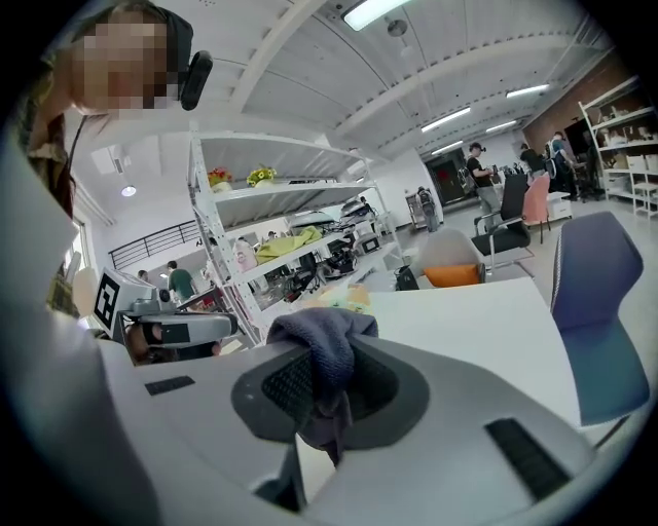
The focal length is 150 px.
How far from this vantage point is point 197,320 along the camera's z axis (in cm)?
11.1

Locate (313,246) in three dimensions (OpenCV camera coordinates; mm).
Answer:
(-138, -85, 1003)

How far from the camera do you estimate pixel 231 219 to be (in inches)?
40.49

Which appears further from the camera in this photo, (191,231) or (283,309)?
(191,231)

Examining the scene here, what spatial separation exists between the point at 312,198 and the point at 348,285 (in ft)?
3.943

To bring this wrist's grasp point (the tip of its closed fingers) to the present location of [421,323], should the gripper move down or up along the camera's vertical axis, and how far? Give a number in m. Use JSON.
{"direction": "down", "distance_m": 0.103}

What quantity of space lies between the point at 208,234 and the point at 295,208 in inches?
36.10

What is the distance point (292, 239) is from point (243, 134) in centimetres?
80.3

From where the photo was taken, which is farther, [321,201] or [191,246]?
[191,246]

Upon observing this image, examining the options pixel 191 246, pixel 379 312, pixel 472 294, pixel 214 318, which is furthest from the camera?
pixel 191 246

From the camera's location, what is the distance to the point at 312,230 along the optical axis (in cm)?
107.1

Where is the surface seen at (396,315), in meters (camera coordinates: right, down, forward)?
(0.173, 0.159, 0.402)

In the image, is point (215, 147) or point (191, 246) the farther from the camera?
point (191, 246)

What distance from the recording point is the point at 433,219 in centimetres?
411.1

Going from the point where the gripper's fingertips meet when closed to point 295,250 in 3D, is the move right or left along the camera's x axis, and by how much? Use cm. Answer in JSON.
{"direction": "left", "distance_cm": 22.9}

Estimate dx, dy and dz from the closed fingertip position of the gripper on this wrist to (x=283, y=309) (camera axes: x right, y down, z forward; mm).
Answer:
(-364, 317, 964)

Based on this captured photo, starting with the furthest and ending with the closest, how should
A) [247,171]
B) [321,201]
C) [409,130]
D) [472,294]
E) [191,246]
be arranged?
1. [191,246]
2. [409,130]
3. [321,201]
4. [247,171]
5. [472,294]

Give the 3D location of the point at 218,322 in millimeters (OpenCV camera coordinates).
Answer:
(-110, 60, 122)

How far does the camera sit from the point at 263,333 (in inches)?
26.99

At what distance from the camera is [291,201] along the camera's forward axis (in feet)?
4.328

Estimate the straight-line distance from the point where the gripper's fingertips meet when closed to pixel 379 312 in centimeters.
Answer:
39.1

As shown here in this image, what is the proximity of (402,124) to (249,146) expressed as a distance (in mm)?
3841

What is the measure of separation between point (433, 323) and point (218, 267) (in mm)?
1326

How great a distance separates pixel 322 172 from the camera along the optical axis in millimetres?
1925

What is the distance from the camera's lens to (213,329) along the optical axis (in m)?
0.117

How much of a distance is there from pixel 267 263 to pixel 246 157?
88.7cm

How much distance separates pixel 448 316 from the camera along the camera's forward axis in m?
0.306
